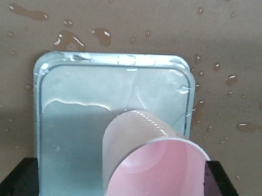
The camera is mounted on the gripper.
| fingertip distance (the grey scale at (x=79, y=109)) | 10 centimeters |
| fingertip distance (the pink cup at (x=156, y=185)) | 8 centimeters |
